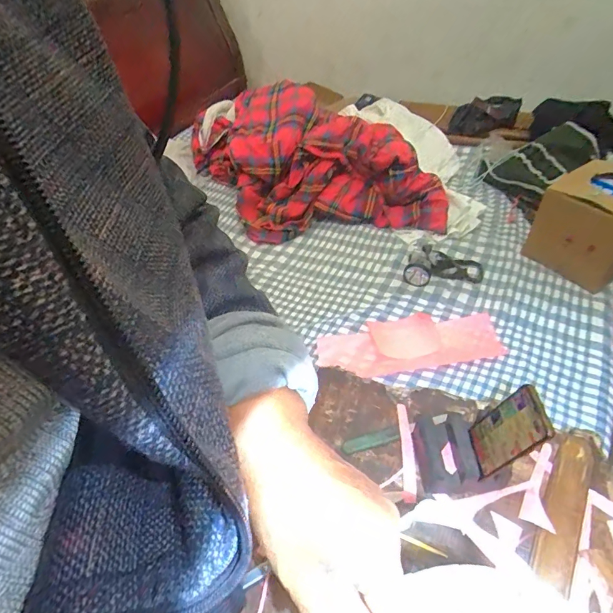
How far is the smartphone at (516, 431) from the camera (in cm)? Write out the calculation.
Edge pixels: (474, 453), (544, 406)
True span across the line of sight ≈ 11.8 cm
Span in the image = √((544 − 474)² + (453 − 406)²) = 84 px
Focal length ≈ 410 px
Depth = focal length × true span ÷ span in the image = 410 × 11.8 ÷ 84 = 57.6 cm
